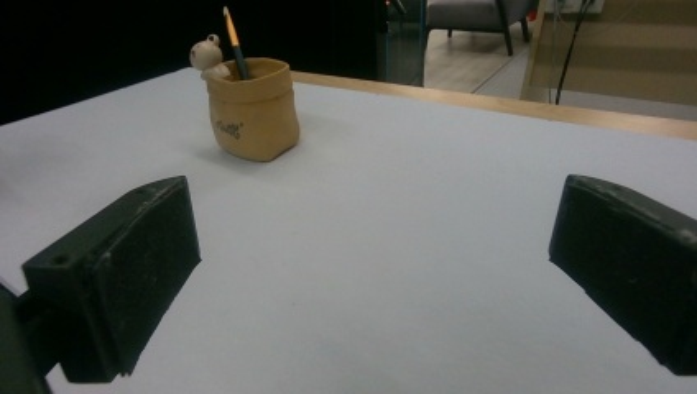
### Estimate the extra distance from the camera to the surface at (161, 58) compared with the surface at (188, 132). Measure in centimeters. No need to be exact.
85 cm

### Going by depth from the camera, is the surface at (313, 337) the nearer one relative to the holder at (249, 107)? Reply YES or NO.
YES

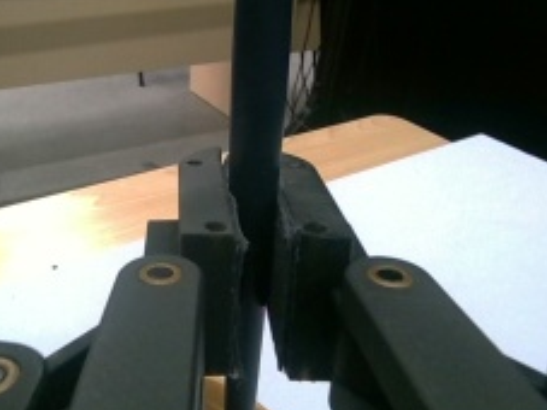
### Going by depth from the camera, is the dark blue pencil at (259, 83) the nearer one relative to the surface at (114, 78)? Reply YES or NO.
YES

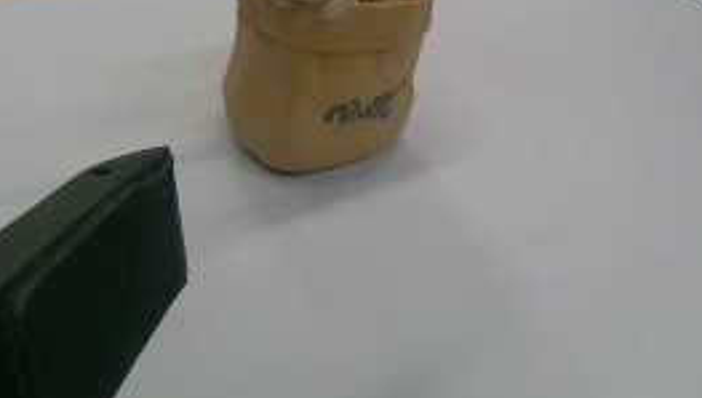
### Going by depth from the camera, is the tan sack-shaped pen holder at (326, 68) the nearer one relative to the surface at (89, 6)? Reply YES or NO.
YES

